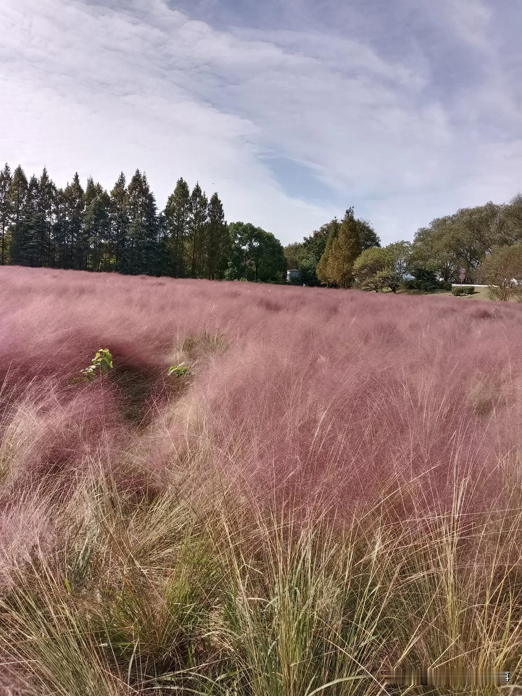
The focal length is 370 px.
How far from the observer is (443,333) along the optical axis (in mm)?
4664

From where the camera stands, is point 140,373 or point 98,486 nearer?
point 98,486

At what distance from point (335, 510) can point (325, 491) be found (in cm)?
7

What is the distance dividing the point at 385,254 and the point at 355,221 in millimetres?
5229

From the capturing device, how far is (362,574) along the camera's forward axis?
1153 mm

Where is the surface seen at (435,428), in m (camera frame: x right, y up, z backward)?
(0.82, -0.38, -1.72)

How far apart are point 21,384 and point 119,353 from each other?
109 centimetres

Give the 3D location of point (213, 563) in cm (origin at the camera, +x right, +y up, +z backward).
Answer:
(-16, -72, -123)

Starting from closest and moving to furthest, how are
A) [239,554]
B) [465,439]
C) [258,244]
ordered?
[239,554], [465,439], [258,244]

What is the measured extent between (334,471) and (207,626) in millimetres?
671

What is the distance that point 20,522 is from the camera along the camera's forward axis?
130 centimetres

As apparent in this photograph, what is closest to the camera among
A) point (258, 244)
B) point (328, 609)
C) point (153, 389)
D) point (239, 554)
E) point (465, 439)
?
point (328, 609)

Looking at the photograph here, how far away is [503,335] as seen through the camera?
398cm

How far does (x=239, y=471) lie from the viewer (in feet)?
4.91

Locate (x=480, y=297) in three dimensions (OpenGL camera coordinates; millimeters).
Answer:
(15141, 3479, -25312)

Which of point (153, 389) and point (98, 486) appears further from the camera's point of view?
point (153, 389)

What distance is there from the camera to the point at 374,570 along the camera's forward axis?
114 cm

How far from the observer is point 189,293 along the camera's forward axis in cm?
838

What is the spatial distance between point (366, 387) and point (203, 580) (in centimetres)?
141

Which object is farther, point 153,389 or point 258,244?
point 258,244

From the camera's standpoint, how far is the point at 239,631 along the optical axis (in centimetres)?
100

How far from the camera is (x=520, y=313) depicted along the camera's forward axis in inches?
293

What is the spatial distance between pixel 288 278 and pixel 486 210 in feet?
83.5
